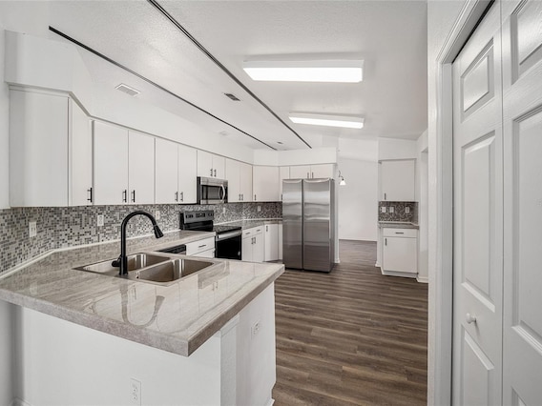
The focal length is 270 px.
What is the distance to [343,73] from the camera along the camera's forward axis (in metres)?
2.21

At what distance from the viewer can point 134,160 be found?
2.89m

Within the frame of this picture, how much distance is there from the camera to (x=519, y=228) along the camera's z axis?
0.81 m

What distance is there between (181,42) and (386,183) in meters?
4.49

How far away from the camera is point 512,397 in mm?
849

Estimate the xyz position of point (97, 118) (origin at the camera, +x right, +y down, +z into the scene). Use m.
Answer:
(-1.63, -0.79, 2.47)

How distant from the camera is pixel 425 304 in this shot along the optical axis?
11.8 feet

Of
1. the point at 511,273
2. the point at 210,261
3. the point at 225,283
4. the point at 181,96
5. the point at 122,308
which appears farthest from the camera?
the point at 181,96

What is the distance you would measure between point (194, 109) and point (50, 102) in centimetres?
181

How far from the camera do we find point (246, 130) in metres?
4.38

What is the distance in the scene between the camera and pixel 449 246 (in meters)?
1.31

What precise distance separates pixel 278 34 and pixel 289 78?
501 mm

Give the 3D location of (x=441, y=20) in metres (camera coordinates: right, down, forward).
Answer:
(0.83, -0.89, 1.32)

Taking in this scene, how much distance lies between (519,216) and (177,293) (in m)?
1.36

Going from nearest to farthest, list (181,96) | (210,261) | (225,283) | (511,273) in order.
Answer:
(511,273) → (225,283) → (210,261) → (181,96)

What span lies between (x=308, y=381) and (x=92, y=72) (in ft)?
10.4

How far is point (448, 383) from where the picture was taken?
1.31 meters

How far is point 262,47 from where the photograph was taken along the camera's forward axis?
2.00 meters

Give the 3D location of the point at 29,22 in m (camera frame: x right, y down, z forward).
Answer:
(-1.52, -1.14, 1.64)

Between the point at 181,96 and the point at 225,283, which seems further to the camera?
the point at 181,96

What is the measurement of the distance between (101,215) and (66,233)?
43 centimetres

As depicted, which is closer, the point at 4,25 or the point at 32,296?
the point at 32,296

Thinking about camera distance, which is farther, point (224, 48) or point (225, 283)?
point (224, 48)
